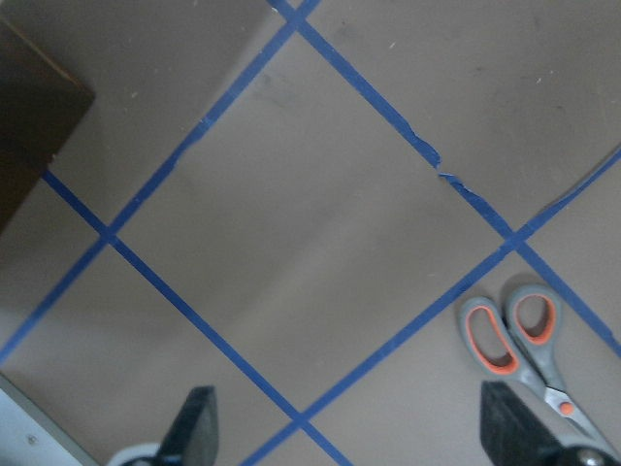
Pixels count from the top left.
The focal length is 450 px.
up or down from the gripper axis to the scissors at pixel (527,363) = Down
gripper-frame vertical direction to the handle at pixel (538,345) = Down
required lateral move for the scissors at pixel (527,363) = Right
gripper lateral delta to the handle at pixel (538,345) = Right by 163mm
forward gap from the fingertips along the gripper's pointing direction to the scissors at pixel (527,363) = 192mm
